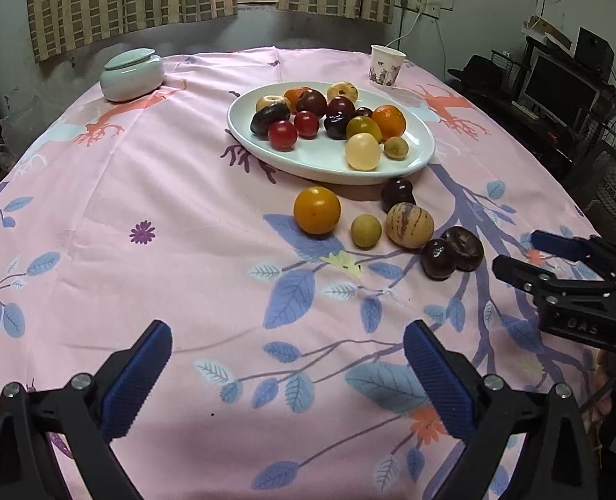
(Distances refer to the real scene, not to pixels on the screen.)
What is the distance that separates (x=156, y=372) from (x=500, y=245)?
1.013ft

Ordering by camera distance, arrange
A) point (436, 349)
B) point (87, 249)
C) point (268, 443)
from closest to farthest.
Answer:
1. point (436, 349)
2. point (268, 443)
3. point (87, 249)

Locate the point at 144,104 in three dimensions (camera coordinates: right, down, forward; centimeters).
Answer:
(-28.0, -25.1, 39.1)

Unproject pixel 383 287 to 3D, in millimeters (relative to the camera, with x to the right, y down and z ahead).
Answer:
(57, 29, 211)

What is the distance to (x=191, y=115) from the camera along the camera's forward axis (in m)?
0.354

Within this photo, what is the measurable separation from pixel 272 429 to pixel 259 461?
2.1 centimetres

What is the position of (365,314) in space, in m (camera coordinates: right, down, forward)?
(0.039, 0.044, 0.190)

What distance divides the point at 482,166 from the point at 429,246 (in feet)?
0.730

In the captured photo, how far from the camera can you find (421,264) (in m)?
0.226

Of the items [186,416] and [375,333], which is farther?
[375,333]

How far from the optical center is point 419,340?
103 mm

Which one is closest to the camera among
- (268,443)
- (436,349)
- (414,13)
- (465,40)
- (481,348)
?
(436,349)

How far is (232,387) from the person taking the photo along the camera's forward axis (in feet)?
0.505

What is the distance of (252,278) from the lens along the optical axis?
0.668ft

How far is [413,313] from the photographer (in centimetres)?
19.6

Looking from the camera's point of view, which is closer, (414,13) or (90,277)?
(90,277)

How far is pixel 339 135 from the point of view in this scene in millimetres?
325

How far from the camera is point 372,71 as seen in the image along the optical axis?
1.593 ft

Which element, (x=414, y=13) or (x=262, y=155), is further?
(x=414, y=13)

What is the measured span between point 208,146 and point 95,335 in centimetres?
24.3

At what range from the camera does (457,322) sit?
19.5 cm

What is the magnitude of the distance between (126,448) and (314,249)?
7.89 inches

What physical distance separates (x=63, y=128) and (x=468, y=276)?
0.624 m
